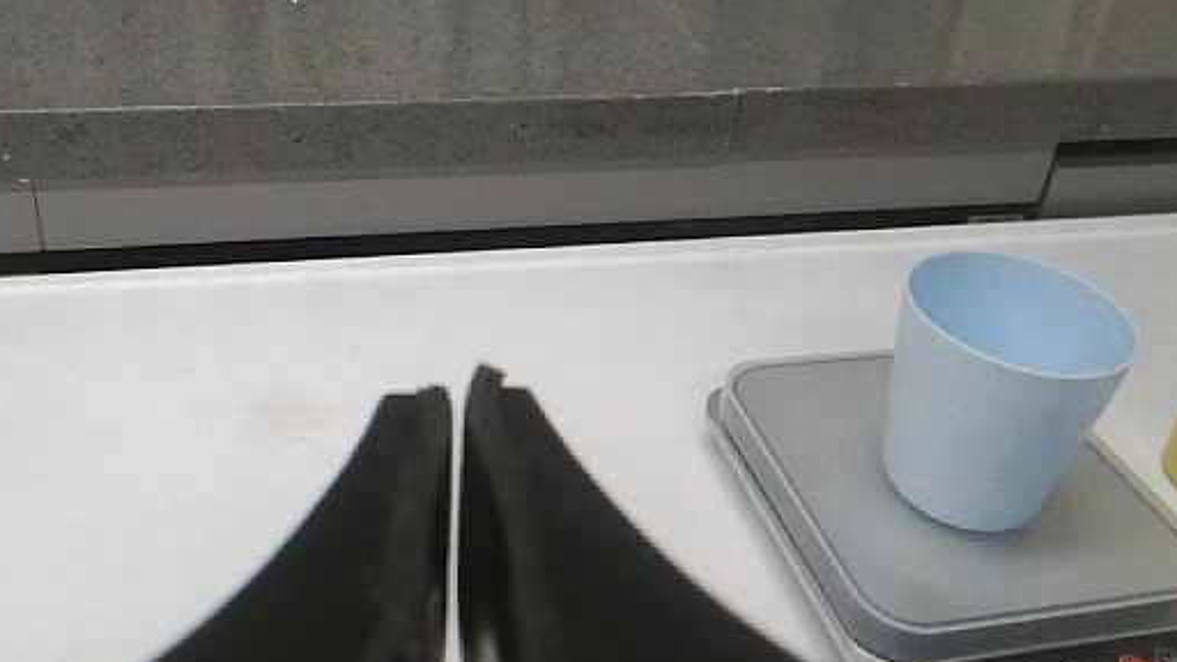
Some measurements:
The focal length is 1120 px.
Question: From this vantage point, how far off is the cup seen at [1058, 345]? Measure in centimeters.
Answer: 41.3

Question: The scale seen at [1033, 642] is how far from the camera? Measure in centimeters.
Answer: 39.0

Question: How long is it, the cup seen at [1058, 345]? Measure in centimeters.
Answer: 10.1

